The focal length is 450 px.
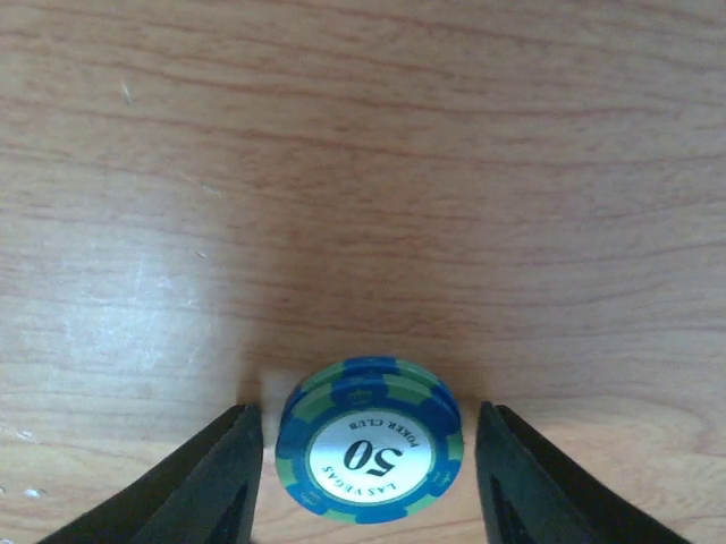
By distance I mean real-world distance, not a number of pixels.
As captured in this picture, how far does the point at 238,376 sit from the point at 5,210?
5.1 cm

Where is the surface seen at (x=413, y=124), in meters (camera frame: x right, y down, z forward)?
(0.008, -0.025, 0.074)

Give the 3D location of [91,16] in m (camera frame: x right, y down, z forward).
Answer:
(-0.041, -0.038, 0.065)

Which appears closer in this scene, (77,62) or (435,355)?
(77,62)

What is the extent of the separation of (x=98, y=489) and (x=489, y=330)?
9.5 centimetres

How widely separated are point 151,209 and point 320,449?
57 mm

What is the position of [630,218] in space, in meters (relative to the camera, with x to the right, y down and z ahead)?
(0.050, -0.010, 0.083)

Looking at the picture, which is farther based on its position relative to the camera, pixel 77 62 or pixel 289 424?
pixel 289 424

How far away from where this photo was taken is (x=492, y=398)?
0.097 metres

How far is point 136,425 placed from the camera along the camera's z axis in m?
0.094

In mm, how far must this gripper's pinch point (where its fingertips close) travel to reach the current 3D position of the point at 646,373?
62

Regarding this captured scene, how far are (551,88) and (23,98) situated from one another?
0.278 ft

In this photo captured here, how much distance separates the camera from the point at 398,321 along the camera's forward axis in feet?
0.290

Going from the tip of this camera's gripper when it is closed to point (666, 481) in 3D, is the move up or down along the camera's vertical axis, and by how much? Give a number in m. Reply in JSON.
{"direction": "down", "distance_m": 0.019}

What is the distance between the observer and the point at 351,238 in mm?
81

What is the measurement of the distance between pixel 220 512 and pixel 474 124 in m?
0.078

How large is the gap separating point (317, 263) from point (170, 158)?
3.1cm

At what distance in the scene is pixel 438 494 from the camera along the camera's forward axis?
0.320 feet

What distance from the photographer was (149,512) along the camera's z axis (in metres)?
0.053

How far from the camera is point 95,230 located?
0.255 ft

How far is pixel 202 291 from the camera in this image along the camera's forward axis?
0.083m

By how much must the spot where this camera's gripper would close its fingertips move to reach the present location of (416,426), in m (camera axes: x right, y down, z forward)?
(0.010, -0.002, -0.006)

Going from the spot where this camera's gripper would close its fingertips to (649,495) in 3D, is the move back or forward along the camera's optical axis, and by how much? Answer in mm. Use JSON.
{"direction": "forward", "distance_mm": 18}

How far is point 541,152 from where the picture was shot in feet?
0.253

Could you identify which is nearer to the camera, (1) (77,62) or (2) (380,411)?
(1) (77,62)
